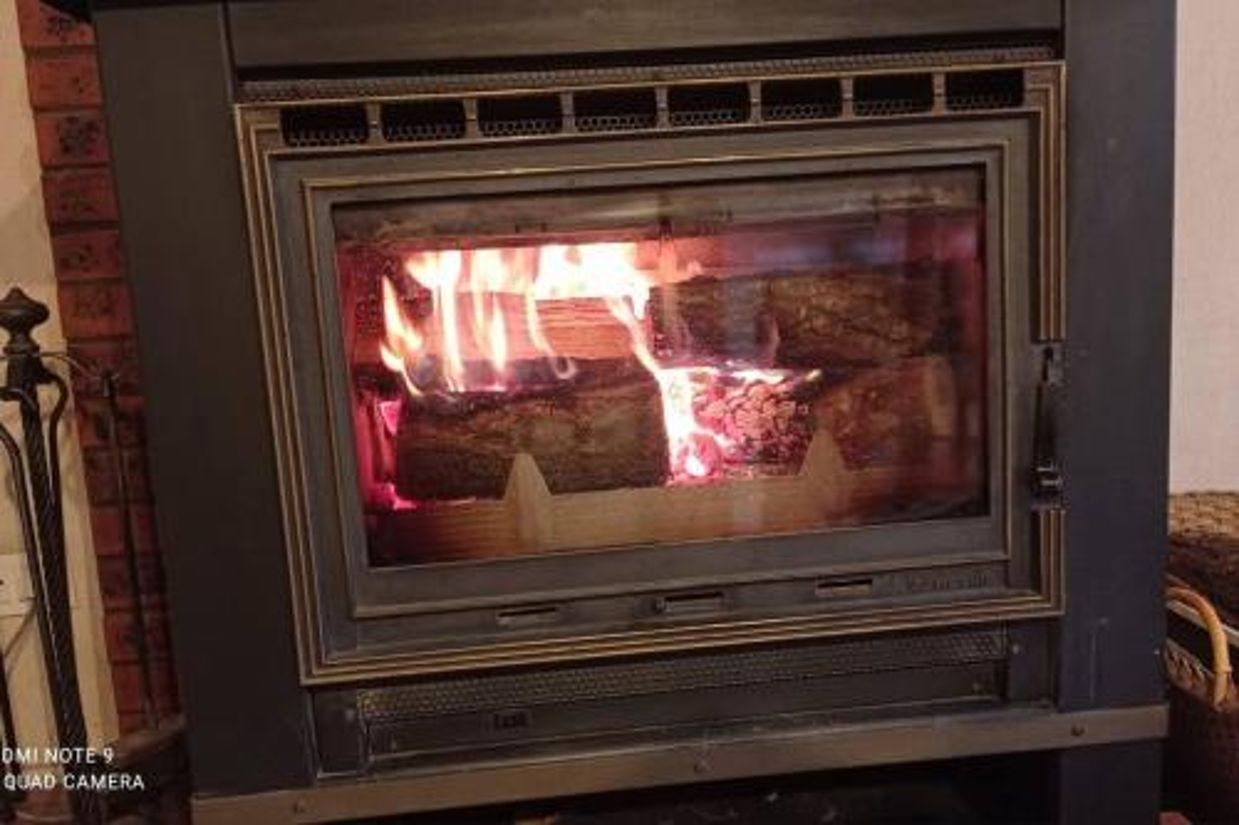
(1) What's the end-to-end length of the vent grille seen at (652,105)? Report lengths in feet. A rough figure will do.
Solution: 2 ft.
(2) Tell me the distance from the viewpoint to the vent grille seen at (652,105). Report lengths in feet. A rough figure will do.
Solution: 4 ft.
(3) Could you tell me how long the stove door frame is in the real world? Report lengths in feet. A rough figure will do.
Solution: 2 ft.
